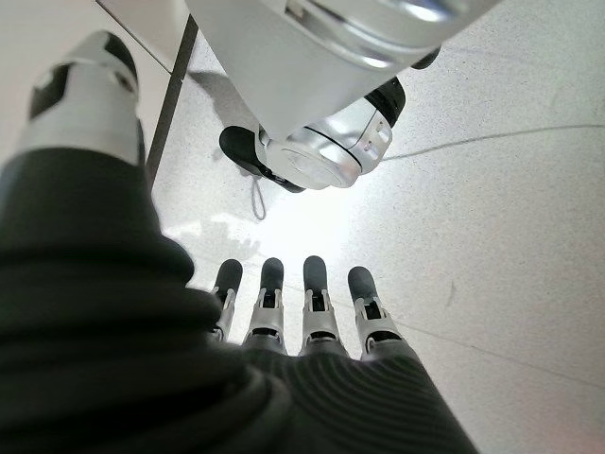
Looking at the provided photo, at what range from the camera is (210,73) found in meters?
0.52

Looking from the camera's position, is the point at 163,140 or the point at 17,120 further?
the point at 163,140

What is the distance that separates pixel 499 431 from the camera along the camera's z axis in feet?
2.10

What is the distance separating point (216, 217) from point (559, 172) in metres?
0.67

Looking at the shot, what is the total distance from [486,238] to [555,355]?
11.45 inches

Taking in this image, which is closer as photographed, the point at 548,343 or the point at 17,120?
the point at 17,120

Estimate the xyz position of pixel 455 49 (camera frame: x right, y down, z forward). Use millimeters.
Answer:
(318, -297, 561)

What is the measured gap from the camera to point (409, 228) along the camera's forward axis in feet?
1.91

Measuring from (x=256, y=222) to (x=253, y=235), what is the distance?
0.03 m

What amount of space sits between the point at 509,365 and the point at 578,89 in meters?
0.57

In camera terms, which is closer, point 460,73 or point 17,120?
point 17,120

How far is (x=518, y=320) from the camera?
24.26 inches

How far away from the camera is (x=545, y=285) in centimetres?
61.2

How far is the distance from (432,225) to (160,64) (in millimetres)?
547

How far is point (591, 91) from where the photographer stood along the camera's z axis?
0.60 metres

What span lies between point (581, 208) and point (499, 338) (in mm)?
303

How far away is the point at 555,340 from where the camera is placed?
62.3 centimetres

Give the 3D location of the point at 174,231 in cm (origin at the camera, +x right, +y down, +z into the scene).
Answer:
(-19.7, 3.7, 54.3)

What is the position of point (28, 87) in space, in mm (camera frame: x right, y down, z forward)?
(-206, -101, 248)

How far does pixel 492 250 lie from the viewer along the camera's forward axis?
600mm

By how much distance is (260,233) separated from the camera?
1.842 feet
